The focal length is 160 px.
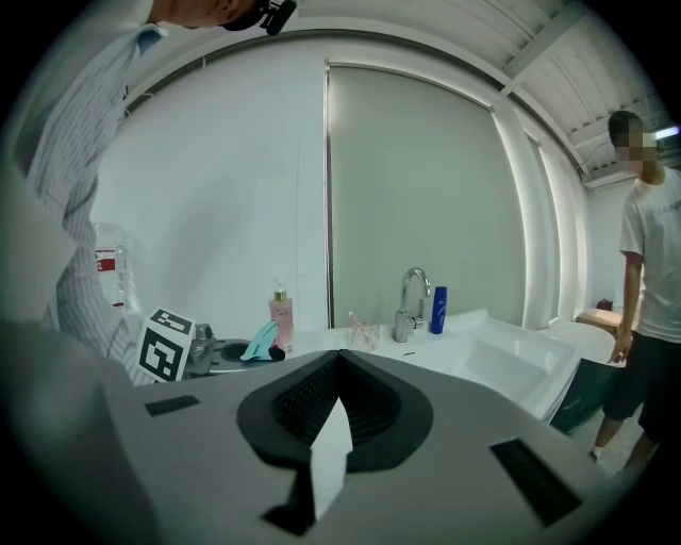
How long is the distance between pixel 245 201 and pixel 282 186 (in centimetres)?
15.3

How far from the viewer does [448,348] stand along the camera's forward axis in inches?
18.87

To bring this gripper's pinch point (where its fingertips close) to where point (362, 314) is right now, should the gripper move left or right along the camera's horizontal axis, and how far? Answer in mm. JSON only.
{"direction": "right", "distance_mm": 110}

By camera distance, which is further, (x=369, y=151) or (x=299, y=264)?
(x=369, y=151)

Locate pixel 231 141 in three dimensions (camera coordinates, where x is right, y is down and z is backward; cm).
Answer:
(-48.3, -58.1, -51.2)

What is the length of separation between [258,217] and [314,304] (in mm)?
374

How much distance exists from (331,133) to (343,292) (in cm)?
82.5

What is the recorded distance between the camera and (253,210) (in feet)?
1.73

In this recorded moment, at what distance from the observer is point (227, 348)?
0.20 m

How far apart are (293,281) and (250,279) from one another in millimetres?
160

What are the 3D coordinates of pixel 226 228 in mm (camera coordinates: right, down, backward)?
(-432, -165, -523)

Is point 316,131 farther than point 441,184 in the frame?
No

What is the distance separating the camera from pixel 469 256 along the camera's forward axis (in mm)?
779

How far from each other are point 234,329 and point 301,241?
0.42 metres

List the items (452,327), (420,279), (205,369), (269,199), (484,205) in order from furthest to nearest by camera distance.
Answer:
1. (484,205)
2. (452,327)
3. (269,199)
4. (420,279)
5. (205,369)

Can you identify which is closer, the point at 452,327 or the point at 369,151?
the point at 452,327

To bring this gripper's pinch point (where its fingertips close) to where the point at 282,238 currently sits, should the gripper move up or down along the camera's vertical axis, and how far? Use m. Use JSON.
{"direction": "up", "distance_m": 0.167}

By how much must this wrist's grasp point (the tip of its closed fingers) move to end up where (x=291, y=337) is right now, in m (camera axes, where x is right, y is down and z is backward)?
(-0.140, 0.144, -0.343)

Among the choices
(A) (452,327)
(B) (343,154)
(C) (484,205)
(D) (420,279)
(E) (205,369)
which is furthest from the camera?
(C) (484,205)

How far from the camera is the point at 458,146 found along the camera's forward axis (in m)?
0.76

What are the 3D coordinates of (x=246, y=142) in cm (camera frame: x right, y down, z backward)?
(-40.1, -55.5, -51.7)

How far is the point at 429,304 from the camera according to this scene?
27.39 inches

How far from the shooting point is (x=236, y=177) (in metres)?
0.52

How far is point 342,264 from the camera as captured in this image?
71.8 cm

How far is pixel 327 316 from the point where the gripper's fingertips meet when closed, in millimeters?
466

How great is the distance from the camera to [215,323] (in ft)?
1.72

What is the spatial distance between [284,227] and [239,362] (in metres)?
0.46
